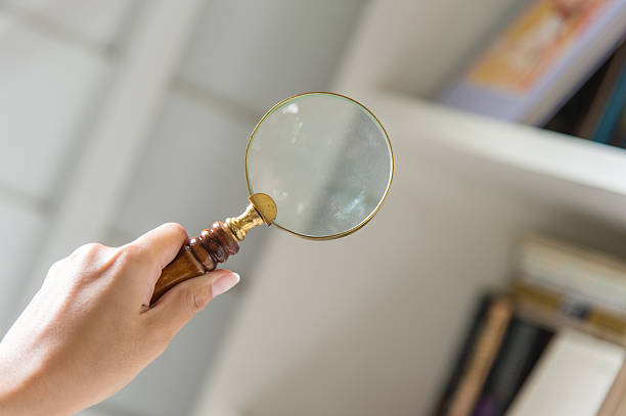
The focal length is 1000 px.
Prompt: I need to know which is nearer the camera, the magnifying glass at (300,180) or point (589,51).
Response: The magnifying glass at (300,180).

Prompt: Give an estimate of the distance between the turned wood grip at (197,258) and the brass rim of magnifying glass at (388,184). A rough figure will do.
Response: About 131 millimeters.

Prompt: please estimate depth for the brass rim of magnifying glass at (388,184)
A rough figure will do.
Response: About 647 millimeters.

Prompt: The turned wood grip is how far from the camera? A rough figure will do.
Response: About 623 millimeters.

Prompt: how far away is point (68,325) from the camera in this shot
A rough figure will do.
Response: About 599 millimeters.

